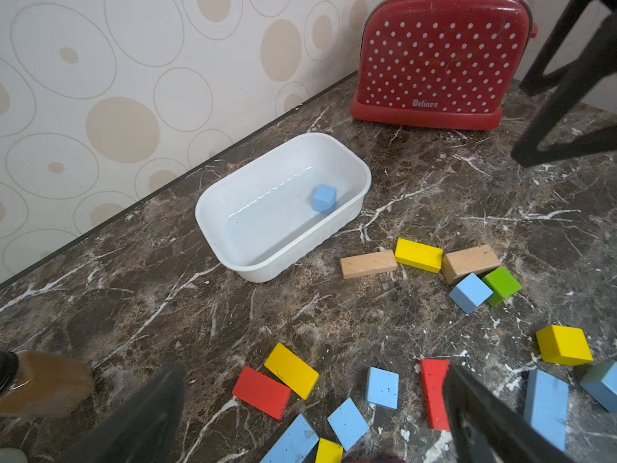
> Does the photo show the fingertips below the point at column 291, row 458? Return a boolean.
False.
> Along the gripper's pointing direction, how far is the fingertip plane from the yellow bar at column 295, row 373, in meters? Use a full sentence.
Along where the gripper points, the separation between its tips and the yellow bar at column 295, row 373 is 0.131 meters.
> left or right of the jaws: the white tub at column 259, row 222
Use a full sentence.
In the photo, the white tub at column 259, row 222 is found to the left of the gripper.
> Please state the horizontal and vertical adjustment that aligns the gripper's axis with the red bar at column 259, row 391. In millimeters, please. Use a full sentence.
It's 61 millimeters left and 189 millimeters down in the gripper's frame.
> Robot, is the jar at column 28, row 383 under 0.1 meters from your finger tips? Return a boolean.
False
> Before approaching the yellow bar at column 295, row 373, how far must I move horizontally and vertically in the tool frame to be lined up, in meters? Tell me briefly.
It's 0.022 meters left and 0.179 meters down.
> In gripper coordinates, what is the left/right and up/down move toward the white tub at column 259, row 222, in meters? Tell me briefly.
You'd move 0.090 meters left and 0.093 meters down.
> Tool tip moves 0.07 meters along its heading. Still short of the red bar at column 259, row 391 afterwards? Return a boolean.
True
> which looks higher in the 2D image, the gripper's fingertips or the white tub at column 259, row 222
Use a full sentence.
In the 2D image, the white tub at column 259, row 222 appears higher than the gripper's fingertips.
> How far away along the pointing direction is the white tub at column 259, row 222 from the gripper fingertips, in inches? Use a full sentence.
Depth-wise, along the approach, the white tub at column 259, row 222 lies in front of the fingers by 12.7 inches.
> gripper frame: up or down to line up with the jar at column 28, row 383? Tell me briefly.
Go down.
